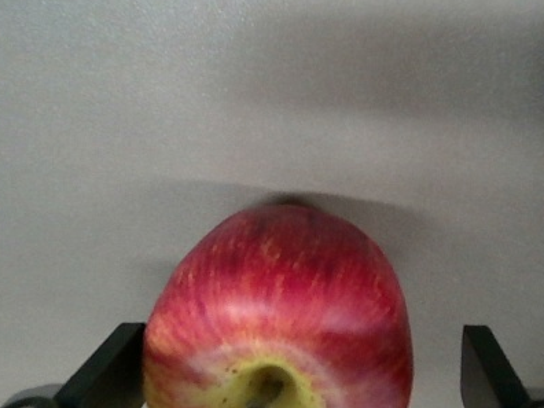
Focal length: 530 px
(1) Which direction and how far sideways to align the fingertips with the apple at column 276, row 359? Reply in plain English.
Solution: Roughly 0.4 cm to the left for the apple at column 276, row 359.
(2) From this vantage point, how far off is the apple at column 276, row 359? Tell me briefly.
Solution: Somewhere near 12.2 cm.
